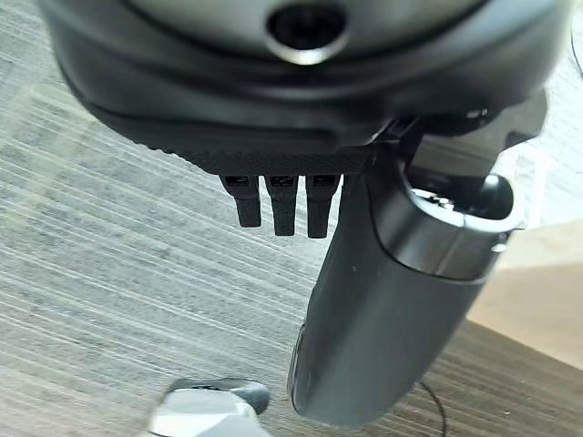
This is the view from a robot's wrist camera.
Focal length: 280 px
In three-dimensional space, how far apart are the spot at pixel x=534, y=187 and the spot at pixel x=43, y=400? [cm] Approximately 122.1 cm.
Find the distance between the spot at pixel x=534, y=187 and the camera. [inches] Somewhere near 31.1 in.
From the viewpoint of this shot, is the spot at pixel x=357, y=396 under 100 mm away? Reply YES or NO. YES.
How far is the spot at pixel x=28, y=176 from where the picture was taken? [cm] Around 50.6 cm.
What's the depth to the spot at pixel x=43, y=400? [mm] Looks like 469 mm.
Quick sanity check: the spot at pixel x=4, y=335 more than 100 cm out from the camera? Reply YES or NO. NO.
